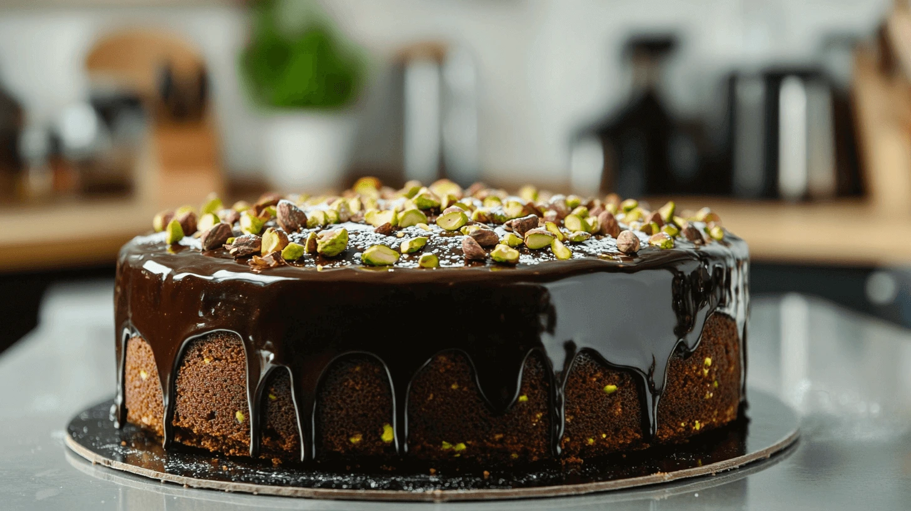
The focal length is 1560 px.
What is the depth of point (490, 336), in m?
0.572
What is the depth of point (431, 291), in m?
0.568
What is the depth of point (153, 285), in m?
0.613
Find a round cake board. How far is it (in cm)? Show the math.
Location: (437, 488)
Opposite edges: (82, 455), (798, 433)
Apparent size = √((798 − 82)² + (455 − 433)²) = 716 px
Real size ≈ 26.6 cm
Depth = focal length × real size / apparent size = 1560 × 26.6 / 716 = 58.0 cm
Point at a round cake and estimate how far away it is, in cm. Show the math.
Location: (429, 324)
Opposite edges: (119, 329), (743, 324)
Apparent size = √((743 − 119)² + (329 − 324)²) = 624 px
Real size ≈ 23.7 cm
Depth = focal length × real size / apparent size = 1560 × 23.7 / 624 = 59.2 cm
